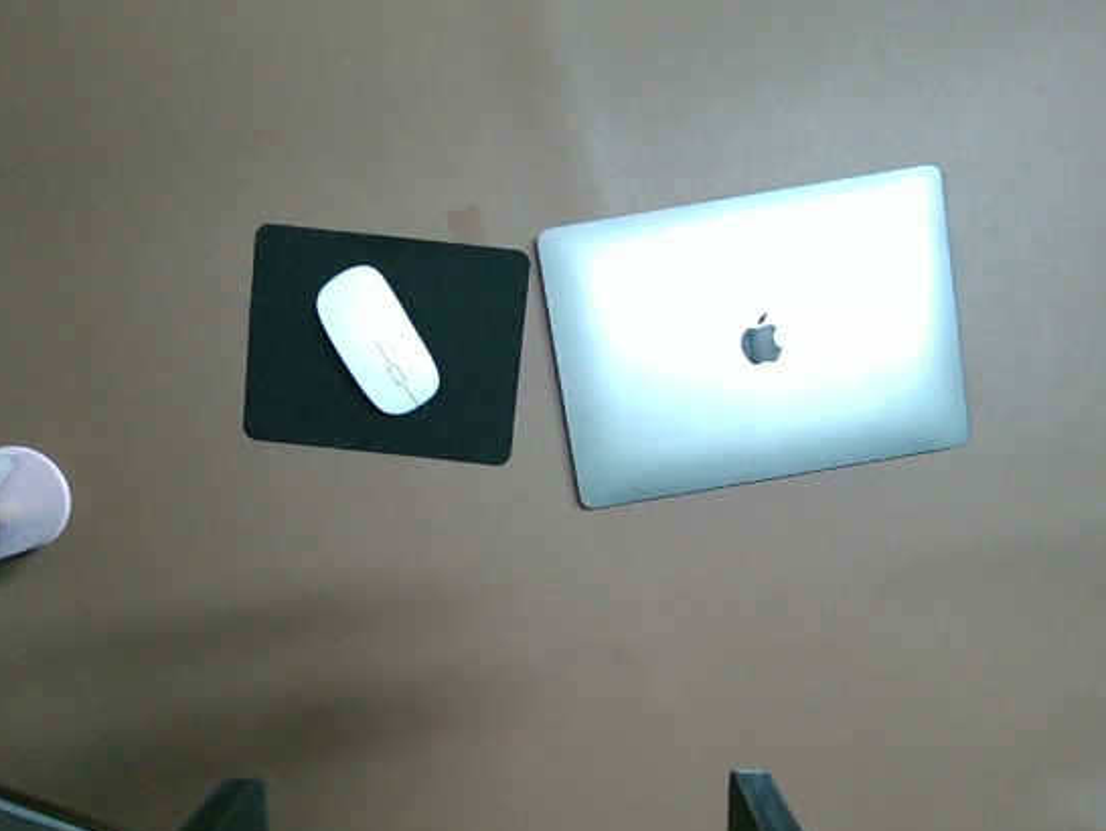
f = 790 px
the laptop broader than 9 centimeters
yes
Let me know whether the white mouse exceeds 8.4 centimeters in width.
no
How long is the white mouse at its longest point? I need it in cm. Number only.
11.2
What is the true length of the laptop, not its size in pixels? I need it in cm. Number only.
30.3
